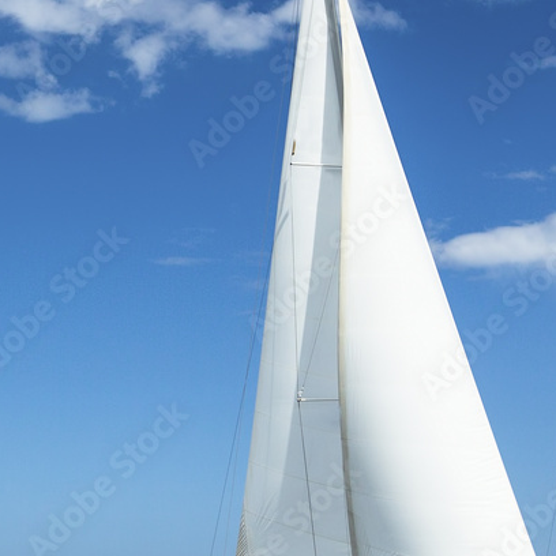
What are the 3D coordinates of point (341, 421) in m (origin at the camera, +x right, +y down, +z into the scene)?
(1.87, 4.21, 31.38)

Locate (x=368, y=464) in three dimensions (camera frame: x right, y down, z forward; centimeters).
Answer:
(259, 530, 3048)

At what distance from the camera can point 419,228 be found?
3198 centimetres

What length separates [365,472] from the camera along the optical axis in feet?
100

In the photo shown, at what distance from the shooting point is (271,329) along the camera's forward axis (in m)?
35.3

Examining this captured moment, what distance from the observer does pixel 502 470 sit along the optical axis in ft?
97.4

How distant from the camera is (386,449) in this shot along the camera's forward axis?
30179 millimetres

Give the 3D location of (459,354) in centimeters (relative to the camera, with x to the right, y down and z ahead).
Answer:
(526, 225, 3087)

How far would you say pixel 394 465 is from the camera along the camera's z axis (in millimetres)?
30032

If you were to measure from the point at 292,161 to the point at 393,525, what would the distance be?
12099 mm

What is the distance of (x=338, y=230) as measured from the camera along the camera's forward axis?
34331 millimetres

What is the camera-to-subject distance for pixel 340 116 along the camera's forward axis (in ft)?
114

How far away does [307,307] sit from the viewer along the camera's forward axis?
34.5 metres

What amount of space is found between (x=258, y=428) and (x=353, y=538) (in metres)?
5.46
